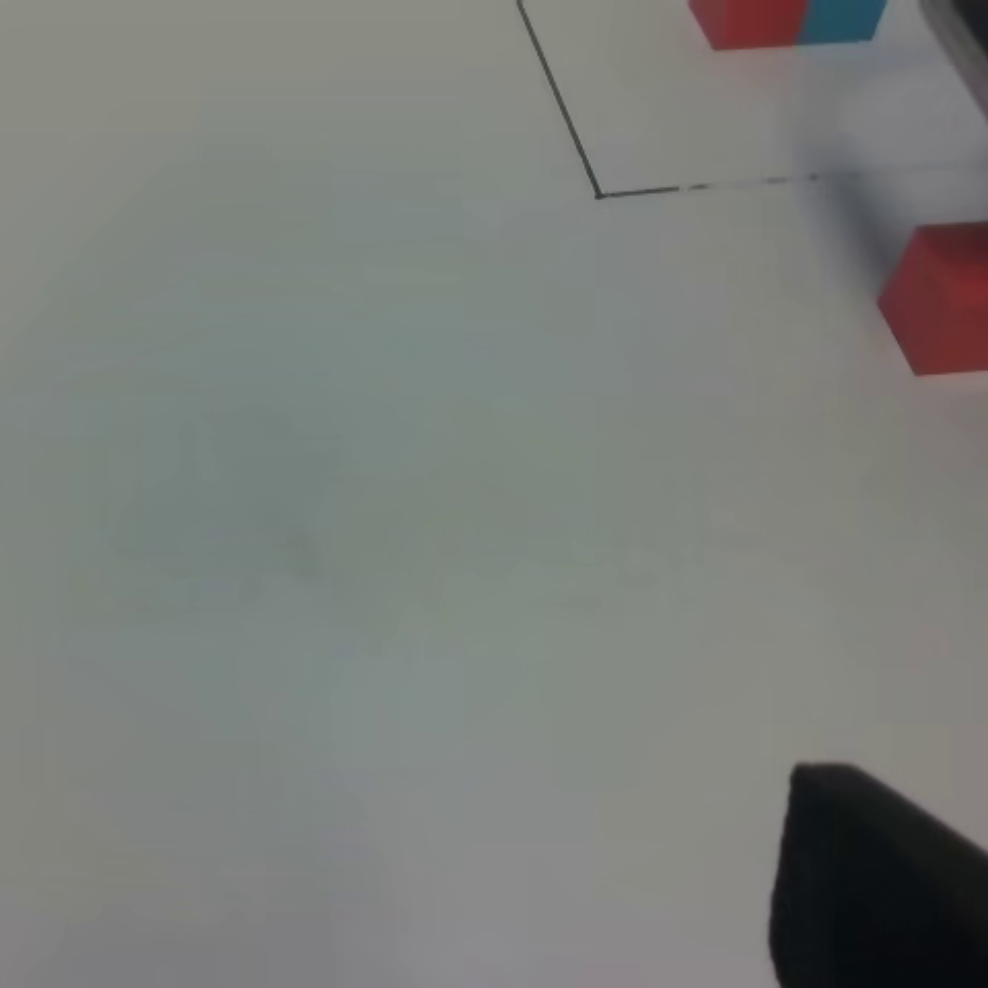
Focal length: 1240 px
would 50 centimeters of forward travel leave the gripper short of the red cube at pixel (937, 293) no
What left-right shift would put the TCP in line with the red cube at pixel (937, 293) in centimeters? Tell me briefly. 21.4 centimeters to the right, roughly.
